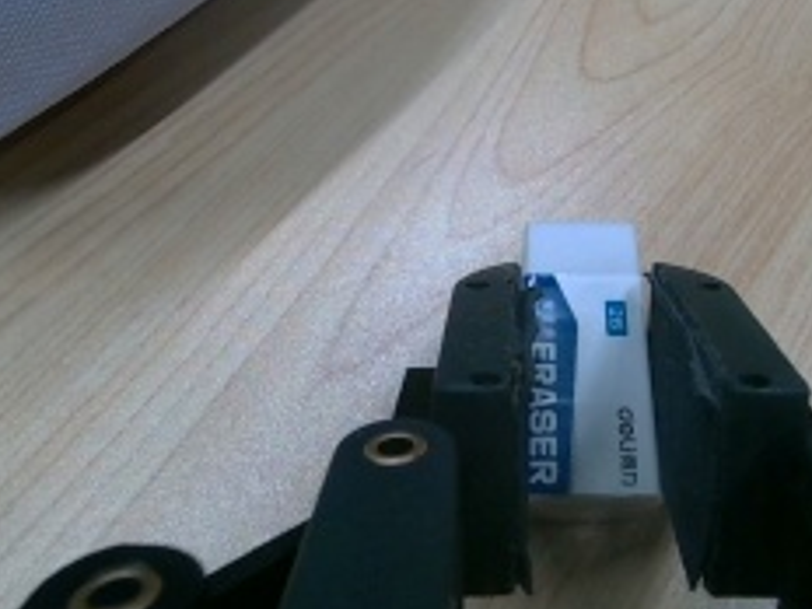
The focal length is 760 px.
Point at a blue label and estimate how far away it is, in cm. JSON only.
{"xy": [554, 341], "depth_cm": 9.6}
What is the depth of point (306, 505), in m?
0.10
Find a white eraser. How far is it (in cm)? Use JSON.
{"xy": [589, 414], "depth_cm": 9.2}
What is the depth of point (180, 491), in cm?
10.5
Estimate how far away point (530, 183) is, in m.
0.14
